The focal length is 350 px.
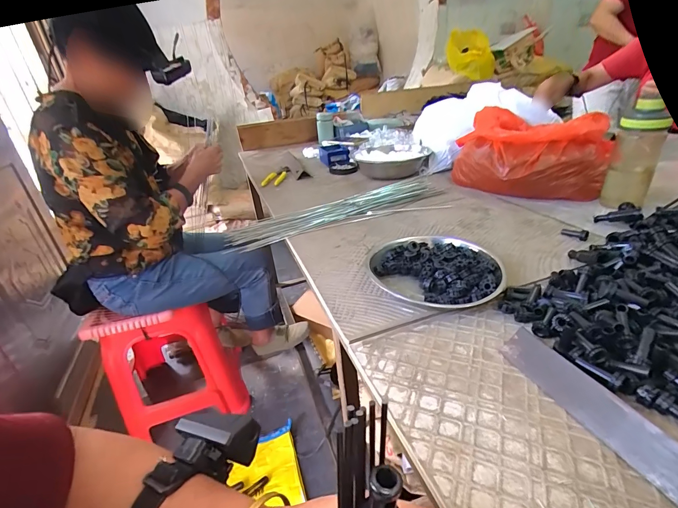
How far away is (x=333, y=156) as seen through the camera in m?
1.116

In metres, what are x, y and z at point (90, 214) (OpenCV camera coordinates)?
(-0.597, -0.095, 0.836)

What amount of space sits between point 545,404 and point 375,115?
1505 millimetres

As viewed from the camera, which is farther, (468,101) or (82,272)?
(468,101)

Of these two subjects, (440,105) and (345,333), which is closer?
(345,333)

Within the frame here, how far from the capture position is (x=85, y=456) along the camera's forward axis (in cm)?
25.9

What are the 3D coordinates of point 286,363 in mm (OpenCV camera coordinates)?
(-221, 464, 1471)

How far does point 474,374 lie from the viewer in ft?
1.148

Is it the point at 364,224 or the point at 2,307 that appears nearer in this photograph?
the point at 364,224

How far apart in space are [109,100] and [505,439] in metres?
1.335

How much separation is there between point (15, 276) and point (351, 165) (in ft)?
4.649

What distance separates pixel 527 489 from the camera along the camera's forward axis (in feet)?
0.833

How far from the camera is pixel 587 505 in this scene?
0.793 feet

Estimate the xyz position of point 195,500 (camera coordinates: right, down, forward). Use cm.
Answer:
(-9.4, 16.2, 22.8)

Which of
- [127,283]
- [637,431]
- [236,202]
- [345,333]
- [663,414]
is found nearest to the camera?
[637,431]

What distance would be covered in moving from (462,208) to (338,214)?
0.870 feet

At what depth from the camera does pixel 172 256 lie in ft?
3.337

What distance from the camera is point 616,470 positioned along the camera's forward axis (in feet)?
0.855

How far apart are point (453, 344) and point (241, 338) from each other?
3.628ft

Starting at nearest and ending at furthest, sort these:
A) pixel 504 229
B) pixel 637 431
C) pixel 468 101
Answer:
pixel 637 431, pixel 504 229, pixel 468 101

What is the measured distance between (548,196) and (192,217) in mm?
2490

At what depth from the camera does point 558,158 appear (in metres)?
0.695

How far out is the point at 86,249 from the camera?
0.915m
